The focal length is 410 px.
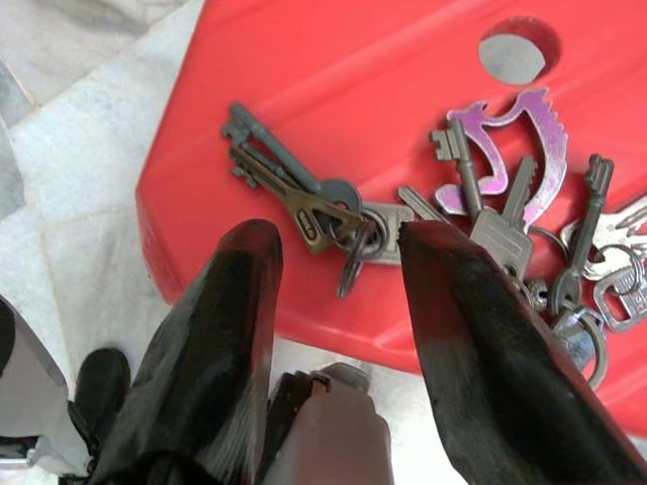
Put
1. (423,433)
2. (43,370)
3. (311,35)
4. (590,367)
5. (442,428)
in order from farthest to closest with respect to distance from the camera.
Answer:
1. (423,433)
2. (43,370)
3. (311,35)
4. (590,367)
5. (442,428)

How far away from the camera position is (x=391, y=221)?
13.8 cm

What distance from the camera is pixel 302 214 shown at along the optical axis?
141 millimetres

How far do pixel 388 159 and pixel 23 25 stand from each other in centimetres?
79.3

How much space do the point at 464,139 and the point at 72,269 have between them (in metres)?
0.609

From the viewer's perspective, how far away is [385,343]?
0.139m

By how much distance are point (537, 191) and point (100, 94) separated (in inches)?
26.97

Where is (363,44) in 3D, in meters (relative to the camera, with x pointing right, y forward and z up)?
(0.016, 0.157, 0.075)

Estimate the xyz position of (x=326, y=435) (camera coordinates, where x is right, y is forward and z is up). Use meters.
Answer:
(0.002, 0.228, -0.110)

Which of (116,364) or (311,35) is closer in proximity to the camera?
(311,35)

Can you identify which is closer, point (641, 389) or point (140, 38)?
point (641, 389)

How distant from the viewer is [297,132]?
154mm

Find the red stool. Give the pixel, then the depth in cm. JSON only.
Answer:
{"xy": [344, 91], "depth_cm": 15.5}

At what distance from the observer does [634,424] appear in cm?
13.9

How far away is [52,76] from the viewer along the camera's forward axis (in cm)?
64.7

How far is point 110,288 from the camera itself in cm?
58.0

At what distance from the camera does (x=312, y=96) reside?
156 millimetres

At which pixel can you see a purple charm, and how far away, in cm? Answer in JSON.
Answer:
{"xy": [506, 141], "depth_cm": 15.0}

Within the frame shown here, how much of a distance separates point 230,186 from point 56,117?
63.5 centimetres
